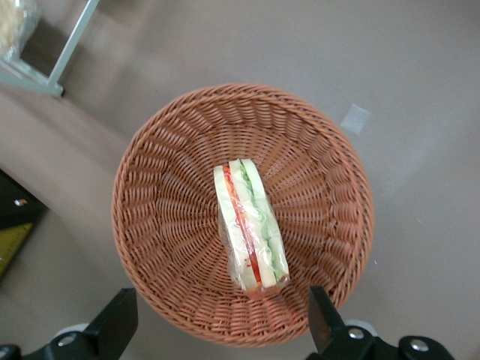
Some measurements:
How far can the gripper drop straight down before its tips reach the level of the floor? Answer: Approx. 8.4in
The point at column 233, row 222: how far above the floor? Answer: Approx. 3.8in
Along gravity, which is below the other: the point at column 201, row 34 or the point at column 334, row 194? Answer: The point at column 201, row 34
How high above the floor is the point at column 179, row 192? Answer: Approx. 0.7in
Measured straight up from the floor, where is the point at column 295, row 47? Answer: Approx. 0.0in
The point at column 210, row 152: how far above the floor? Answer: Approx. 0.6in
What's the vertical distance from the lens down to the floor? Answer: Approx. 14.6in
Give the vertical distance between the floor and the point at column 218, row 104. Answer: Approx. 1.9in
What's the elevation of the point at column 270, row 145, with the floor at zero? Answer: Approx. 0.6in
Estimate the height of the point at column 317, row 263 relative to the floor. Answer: Approx. 0.8in
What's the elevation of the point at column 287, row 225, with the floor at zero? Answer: Approx. 0.7in
